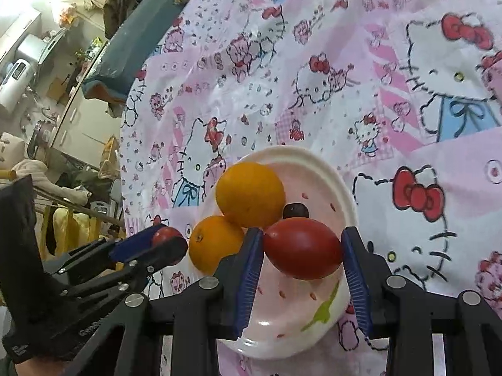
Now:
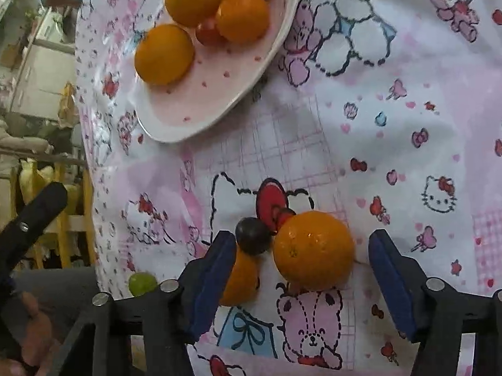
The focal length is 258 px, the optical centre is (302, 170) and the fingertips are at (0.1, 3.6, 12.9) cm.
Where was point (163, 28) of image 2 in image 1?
[215, 224]
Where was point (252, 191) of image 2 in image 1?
out of view
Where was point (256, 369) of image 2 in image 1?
out of view
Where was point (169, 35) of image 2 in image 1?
[221, 235]
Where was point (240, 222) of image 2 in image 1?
out of view
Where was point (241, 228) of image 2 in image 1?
out of view
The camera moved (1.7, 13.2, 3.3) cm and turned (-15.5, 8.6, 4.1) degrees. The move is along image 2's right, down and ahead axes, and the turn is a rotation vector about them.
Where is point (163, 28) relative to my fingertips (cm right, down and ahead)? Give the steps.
In image 1: (215, 224)
Lens distortion: too large to triangulate
Estimated depth ~ 18.5 cm
Right of the camera ~ -12.7 cm
Down from the camera ~ -13.0 cm
From the fingertips = (right, down, depth) - fingertips = (-12.7, -13.0, 18.5) - (0.1, 3.6, 12.9) = (-12.8, -16.6, 5.6) cm
Between the fingers? no
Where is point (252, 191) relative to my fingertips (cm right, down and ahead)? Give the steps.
In image 1: out of view, so can't triangulate
Estimated depth ~ 17.0 cm
Right of the camera = (x - centre x) * depth / focal length = (252 - 302) * 17.0 / 258 = -3.3 cm
Down from the camera = (y - centre y) * depth / focal length = (191 - 170) * 17.0 / 258 = 1.4 cm
From the fingertips = (right, down, depth) - fingertips = (-3.3, 1.4, 17.0) - (0.1, 3.6, 12.9) = (-3.4, -2.2, 4.1) cm
Between the fingers? no
